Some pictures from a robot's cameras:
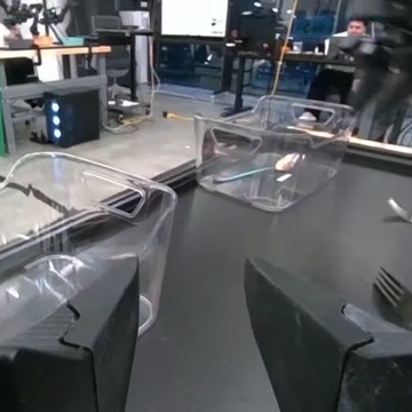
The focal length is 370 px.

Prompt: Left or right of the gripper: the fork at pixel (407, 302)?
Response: Right

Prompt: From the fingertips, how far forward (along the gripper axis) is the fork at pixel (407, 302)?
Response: 182 mm

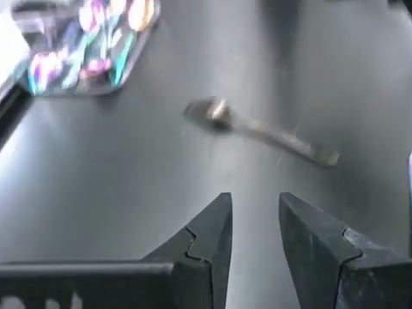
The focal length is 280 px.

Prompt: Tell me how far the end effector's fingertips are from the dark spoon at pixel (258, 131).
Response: 186 mm

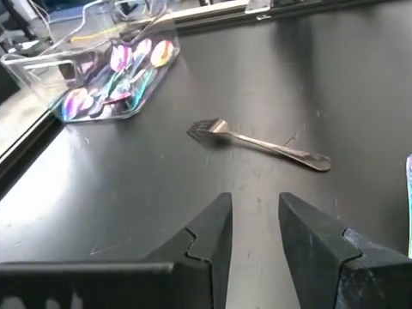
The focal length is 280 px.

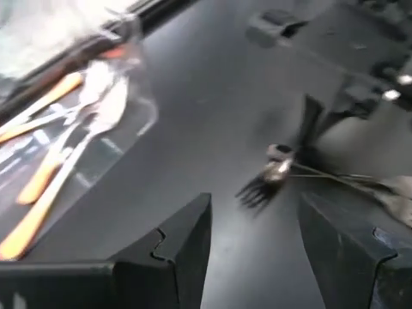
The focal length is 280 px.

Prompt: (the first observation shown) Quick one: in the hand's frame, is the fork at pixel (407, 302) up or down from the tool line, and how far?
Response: 133 mm down

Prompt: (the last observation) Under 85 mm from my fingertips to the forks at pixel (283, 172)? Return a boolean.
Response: False

